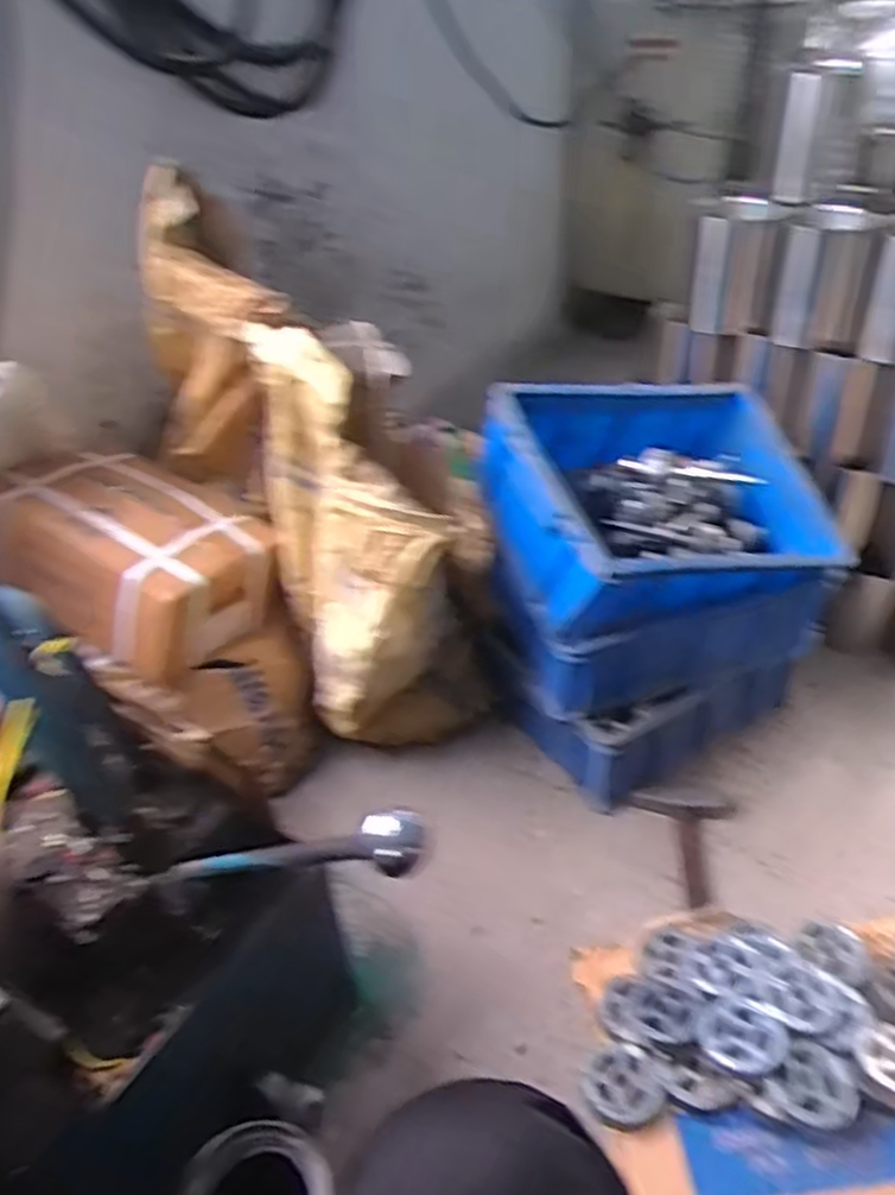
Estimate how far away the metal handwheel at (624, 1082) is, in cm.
90.5
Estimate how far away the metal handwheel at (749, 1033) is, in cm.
88.6
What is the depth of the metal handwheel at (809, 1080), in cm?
85.9
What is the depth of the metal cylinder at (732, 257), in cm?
132.0
